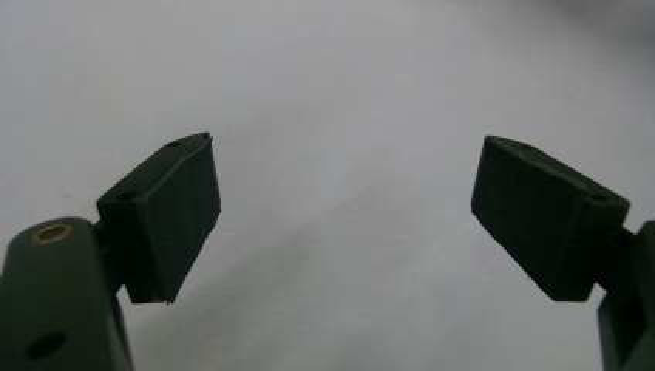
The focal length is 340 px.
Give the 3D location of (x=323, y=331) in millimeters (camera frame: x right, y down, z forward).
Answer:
(-2, 56, 128)

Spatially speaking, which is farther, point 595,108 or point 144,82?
point 595,108

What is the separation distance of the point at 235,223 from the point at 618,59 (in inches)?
12.08

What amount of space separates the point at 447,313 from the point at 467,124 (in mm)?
110

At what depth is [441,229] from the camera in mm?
159

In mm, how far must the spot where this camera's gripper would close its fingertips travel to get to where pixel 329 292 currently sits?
56

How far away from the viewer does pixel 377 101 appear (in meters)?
0.19

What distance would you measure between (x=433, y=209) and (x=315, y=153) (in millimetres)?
64

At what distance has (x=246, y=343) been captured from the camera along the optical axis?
122 mm

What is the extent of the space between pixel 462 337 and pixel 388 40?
0.593 feet

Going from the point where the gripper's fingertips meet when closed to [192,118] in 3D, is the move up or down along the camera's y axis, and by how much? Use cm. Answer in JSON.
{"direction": "up", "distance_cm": 2.9}

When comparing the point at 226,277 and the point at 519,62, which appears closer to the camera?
the point at 226,277

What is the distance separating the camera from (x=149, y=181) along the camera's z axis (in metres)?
0.07

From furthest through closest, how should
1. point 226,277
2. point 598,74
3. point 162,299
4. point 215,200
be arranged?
point 598,74 > point 226,277 > point 215,200 > point 162,299

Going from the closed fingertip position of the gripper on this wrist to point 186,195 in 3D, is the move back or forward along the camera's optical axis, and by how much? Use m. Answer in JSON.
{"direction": "back", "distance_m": 0.025}

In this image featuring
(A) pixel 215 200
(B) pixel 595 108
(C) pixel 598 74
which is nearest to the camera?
(A) pixel 215 200

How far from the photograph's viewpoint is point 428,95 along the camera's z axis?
7.98 inches

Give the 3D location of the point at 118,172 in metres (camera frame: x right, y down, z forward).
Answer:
(-0.093, -0.006, 0.148)

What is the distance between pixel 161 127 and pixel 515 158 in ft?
0.50

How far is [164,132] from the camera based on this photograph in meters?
0.16

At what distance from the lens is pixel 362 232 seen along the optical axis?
0.498 feet

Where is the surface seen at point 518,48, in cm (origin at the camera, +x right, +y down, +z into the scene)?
(13.8, -9.9, 24.1)

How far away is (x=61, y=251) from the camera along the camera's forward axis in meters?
0.06

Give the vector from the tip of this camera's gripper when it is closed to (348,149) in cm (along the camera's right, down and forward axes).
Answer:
(0.6, -1.4, 6.6)

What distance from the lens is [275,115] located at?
17.7cm

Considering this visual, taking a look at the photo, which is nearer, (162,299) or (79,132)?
(162,299)

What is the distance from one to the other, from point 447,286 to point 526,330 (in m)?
0.04
